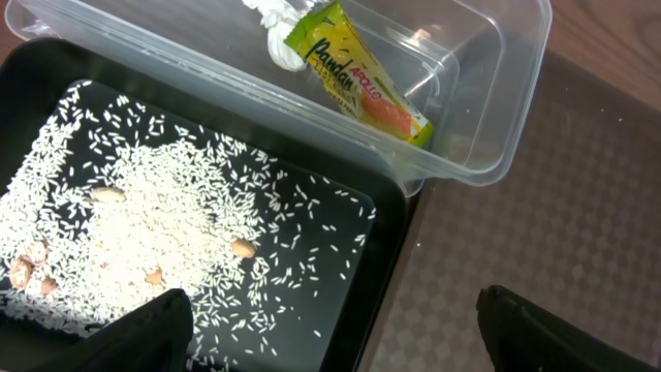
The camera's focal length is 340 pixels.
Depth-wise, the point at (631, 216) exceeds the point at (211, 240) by 0.080 metres.
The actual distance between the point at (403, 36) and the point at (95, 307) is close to 0.317 metres.
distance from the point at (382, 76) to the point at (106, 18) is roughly 0.171 metres
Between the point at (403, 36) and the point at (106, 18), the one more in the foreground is the point at (106, 18).
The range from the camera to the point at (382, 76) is 0.249 metres.
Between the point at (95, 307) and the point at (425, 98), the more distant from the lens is the point at (425, 98).
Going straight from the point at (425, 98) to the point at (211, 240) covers 0.211 metres.
